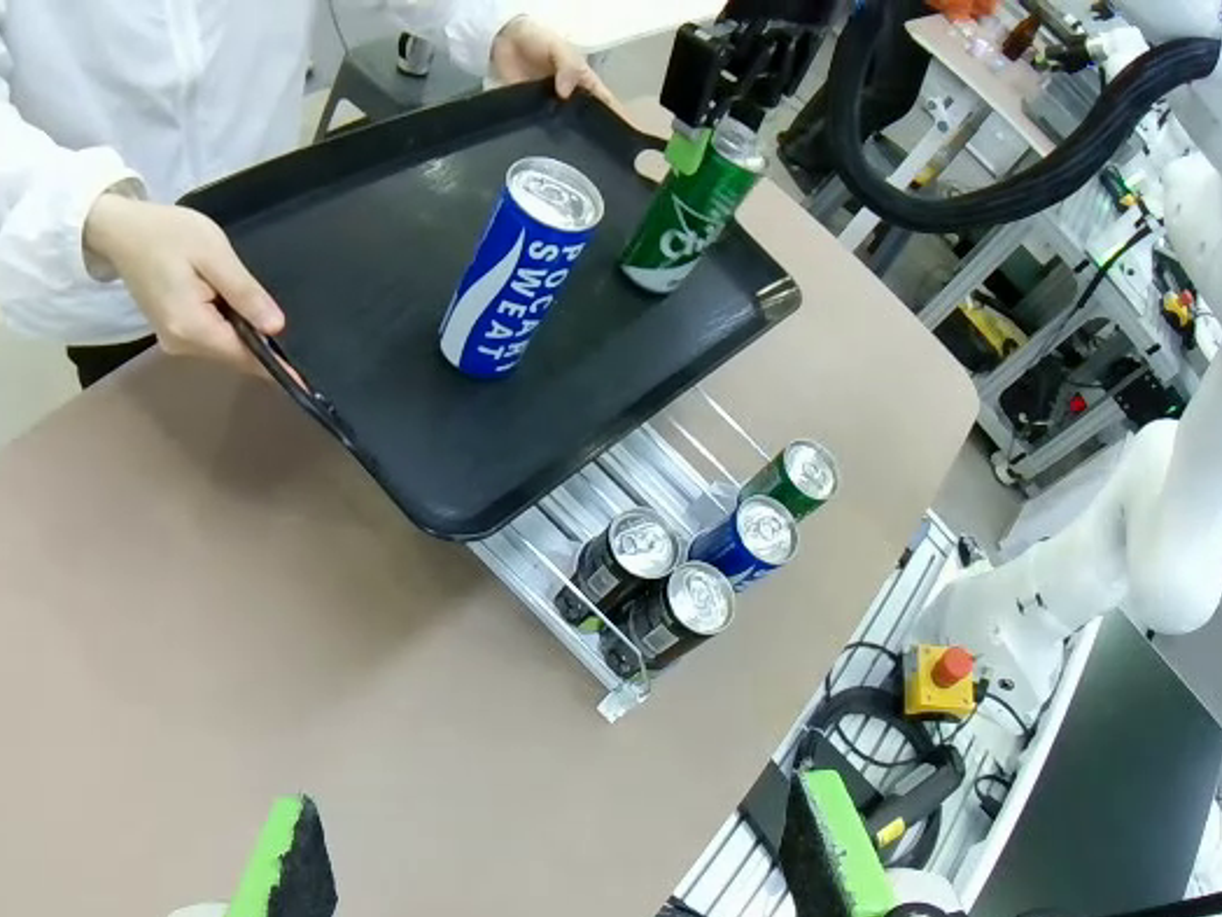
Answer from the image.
**To reach the rack located at (665, 467), which is stationary, would the Pocari Sweat can located at (546, 215) move closer to the camera or farther from the camera?**
farther

**As the image shows it, is the green can located at (686, 220) left or right of the black tray located at (360, 227)?**
right

**Take the black tray located at (360, 227) as the reference point: in the frame, is the rack located at (665, 467) up or down from it?**
down

**With the gripper camera view in mind, would the Pocari Sweat can located at (546, 215) be narrower than 10 cm? (Y/N)**
Y

